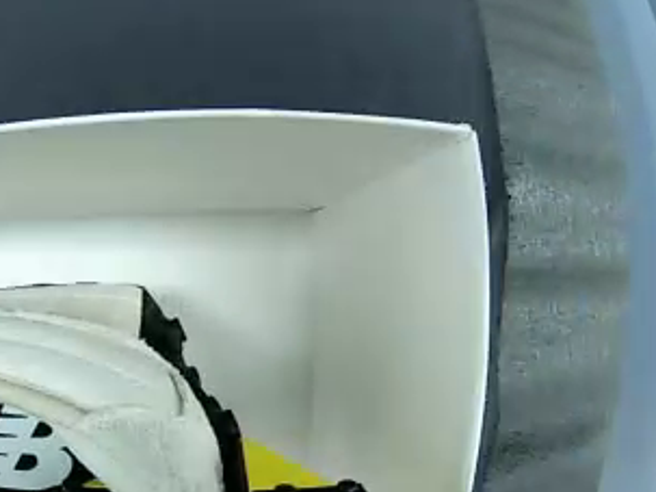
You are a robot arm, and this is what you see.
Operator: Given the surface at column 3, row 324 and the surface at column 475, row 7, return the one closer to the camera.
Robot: surface at column 3, row 324
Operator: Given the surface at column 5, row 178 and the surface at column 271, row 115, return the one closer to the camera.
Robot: surface at column 271, row 115
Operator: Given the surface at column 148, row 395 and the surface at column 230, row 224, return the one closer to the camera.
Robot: surface at column 148, row 395
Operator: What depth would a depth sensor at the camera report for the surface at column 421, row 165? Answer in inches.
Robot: 4.4
